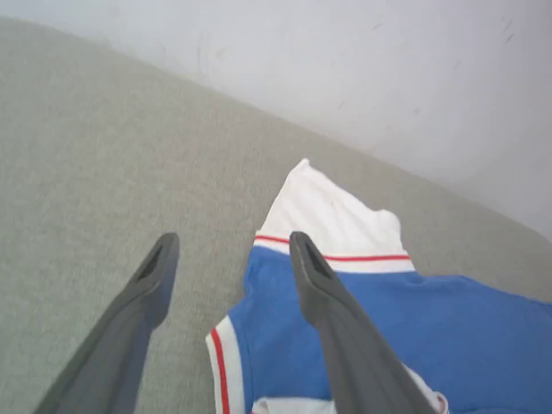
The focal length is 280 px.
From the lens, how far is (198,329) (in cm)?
19.7

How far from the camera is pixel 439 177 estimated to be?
666 mm

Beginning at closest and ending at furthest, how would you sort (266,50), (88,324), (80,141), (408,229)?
(88,324), (80,141), (408,229), (266,50)

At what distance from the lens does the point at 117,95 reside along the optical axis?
0.29 metres

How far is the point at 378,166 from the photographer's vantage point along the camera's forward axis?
0.46 meters

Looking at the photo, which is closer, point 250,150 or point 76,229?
point 76,229

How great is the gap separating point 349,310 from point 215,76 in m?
0.52

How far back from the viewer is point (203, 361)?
0.19 m

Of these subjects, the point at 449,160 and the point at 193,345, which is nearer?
the point at 193,345

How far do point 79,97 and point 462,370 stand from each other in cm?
46.9

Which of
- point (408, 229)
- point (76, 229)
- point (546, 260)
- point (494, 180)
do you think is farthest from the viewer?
point (494, 180)

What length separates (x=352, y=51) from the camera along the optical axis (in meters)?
0.46

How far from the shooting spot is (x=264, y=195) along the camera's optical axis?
0.971 ft

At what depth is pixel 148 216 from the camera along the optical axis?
0.23 meters

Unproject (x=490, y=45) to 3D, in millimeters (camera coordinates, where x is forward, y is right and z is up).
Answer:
(438, 322, 243)

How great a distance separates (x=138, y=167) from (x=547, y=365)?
523mm

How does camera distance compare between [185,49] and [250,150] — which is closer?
[250,150]

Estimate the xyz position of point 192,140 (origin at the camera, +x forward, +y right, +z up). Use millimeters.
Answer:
(301, -91, 73)

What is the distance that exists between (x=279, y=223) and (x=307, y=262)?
0.19 metres

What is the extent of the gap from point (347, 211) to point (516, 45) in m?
0.39

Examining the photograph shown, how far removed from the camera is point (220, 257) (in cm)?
23.3

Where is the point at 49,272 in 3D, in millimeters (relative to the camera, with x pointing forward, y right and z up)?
(175, -151, -45)

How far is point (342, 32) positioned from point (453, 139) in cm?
31.5
